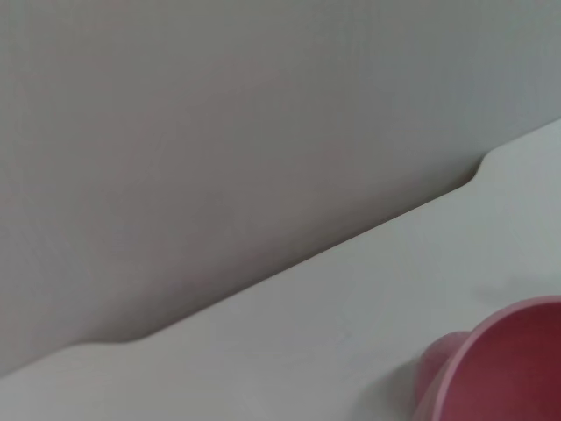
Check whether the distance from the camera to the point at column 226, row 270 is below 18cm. no
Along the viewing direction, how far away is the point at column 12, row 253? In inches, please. 12.2in
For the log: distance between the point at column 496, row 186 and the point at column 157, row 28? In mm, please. 336mm
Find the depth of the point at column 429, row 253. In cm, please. 42.6cm
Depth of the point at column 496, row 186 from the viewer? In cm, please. 47.7cm
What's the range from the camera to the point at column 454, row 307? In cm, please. 38.5cm
